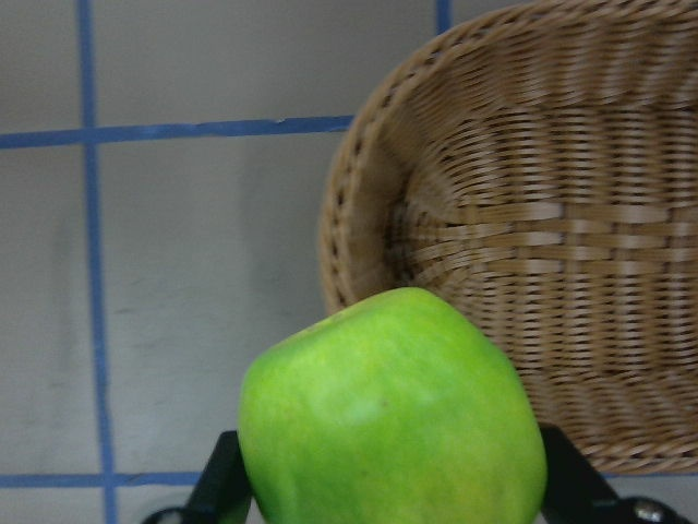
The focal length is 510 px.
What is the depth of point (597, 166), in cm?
32.0
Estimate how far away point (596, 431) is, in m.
0.283
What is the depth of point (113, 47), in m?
0.333
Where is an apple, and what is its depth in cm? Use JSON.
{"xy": [386, 415], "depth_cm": 13.1}
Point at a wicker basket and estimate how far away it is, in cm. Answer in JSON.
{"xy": [515, 177], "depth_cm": 32.2}
